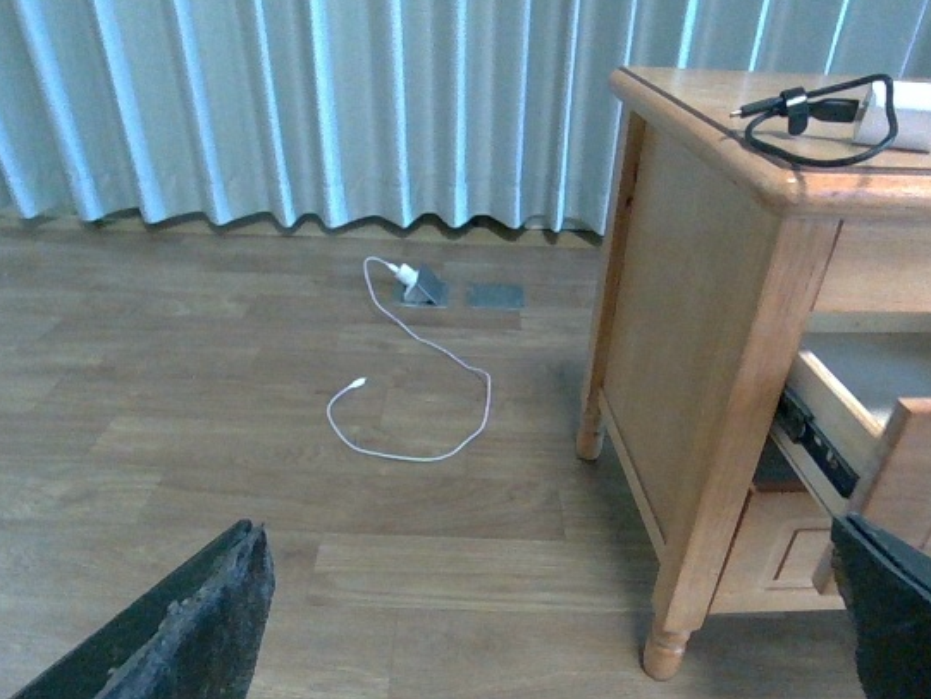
Please report the left/right offset of the drawer at <930, 446> from the gripper. Answer: right by 239 millimetres
How far past the fingertips, in the pointing direction, is the drawer at <930, 446>? Answer: 233 millimetres
